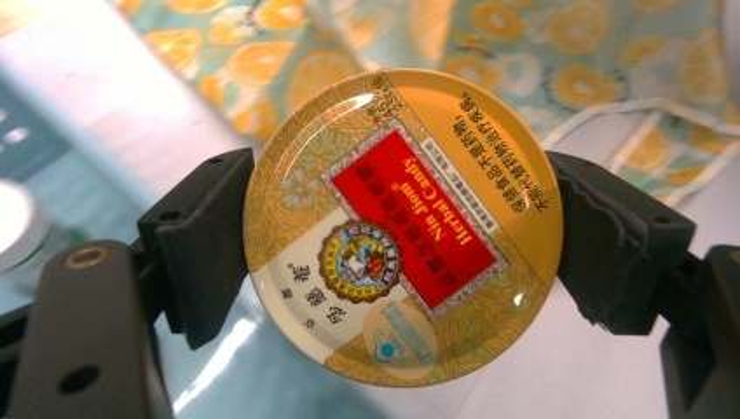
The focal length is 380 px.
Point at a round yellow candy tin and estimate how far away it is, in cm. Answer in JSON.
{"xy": [404, 212], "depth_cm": 7.6}
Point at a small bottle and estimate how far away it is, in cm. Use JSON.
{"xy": [34, 240], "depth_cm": 16.5}
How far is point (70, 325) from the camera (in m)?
0.05
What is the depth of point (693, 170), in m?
0.27
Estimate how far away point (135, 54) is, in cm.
27.6
